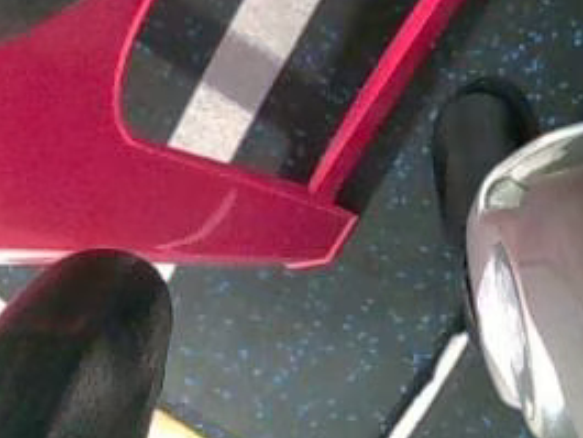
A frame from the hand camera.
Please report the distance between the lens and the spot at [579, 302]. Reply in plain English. The distance between the lens and the spot at [579, 302] is 181 millimeters.
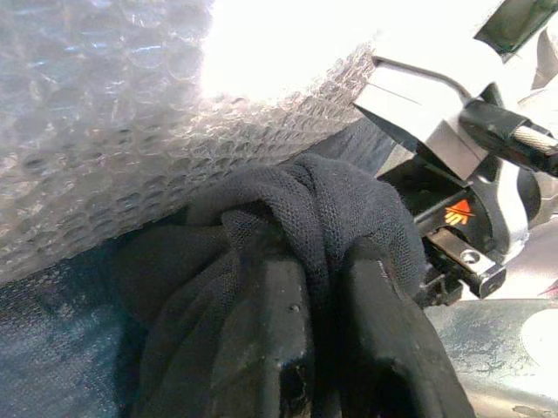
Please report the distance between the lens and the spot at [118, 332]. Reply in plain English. The distance between the lens and the spot at [118, 332] is 194 millimeters.
